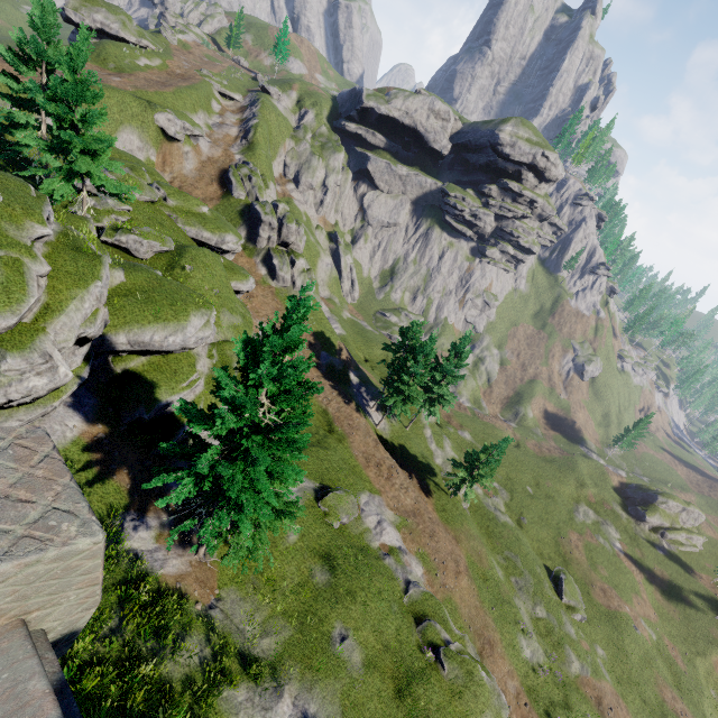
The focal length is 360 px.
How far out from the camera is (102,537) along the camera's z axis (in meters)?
2.83

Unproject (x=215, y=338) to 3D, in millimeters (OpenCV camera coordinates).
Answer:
(-10509, -1525, 26375)

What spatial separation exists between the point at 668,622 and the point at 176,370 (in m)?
66.7

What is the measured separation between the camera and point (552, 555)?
46062 mm

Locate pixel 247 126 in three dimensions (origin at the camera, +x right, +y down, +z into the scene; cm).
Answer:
(-1814, -3783, 5834)

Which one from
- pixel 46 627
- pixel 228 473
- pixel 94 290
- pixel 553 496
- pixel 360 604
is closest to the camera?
pixel 46 627

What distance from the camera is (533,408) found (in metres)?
76.3

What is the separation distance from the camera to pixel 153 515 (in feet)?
53.1

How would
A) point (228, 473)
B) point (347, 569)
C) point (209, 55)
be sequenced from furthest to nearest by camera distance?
1. point (209, 55)
2. point (347, 569)
3. point (228, 473)

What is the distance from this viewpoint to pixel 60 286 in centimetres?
1436

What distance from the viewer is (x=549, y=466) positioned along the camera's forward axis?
6331 centimetres

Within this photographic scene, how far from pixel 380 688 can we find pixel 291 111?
85.7m

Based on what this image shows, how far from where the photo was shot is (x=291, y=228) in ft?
152

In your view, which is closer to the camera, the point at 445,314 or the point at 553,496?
the point at 553,496

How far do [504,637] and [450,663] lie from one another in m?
12.1

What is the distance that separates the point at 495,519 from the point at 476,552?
32.2 ft

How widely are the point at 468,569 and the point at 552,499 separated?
102ft

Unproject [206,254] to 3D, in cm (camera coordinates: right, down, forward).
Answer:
(-1239, -855, 2927)

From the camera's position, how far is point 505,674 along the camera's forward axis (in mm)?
26875

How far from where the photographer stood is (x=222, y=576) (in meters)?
17.4

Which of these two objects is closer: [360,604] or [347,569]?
[360,604]

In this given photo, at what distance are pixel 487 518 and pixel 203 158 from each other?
2403 inches

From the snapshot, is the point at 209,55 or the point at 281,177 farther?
the point at 209,55
